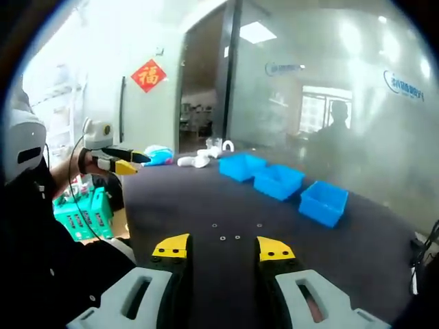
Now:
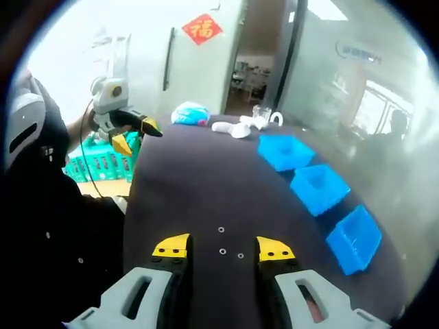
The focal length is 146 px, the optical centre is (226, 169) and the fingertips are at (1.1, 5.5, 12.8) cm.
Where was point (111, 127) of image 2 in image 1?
[110, 157]
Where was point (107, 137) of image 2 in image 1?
[108, 164]
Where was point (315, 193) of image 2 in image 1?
[277, 183]
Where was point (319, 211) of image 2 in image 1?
[285, 195]
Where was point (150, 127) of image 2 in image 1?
[140, 156]
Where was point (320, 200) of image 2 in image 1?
[283, 186]
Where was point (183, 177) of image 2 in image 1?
[169, 200]
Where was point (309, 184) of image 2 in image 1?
[269, 179]
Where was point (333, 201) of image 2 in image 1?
[295, 185]
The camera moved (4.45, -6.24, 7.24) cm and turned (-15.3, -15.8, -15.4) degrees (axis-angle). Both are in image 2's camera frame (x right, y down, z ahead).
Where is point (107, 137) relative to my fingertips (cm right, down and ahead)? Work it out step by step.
In image 1: (108, 164)
Lens distortion: large, but it mostly cancels out here
Corrected for the turn = (108, 164) rotated by (15.3, 15.8, 15.4) degrees = (168, 104)
Disparity in x = 168 - 107 = 61 px
Pixels from centre = 168 - 226 = -58 px
Depth = (focal length * move right - pixels from centre * move ahead) / disparity = (146 * 4.45 - (-58) * 7.24) / 61 = (649.7 - (-419.92)) / 61 = 1069.62 / 61 = 17.5 cm
Right of the camera ≈ -19.6 cm
Down from the camera ≈ -5.2 cm
Offset = (right, down, depth) - fingertips = (-19.6, -5.2, 17.5) - (1.1, 5.5, 12.8) = (-20.7, -10.7, 4.7) cm
If I closed now, would that point be between the fingertips? no
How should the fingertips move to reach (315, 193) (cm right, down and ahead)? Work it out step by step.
In image 1: (277, 183)
Lens distortion: too large to triangulate
Estimated depth ≈ 26.9 cm
Right of the camera ≈ 19.0 cm
Down from the camera ≈ 5.2 cm
Offset = (right, down, depth) - fingertips = (19.0, 5.2, 26.9) - (1.1, 5.5, 12.8) = (17.9, -0.3, 14.1) cm
If I closed now, would that point be between the fingertips? no
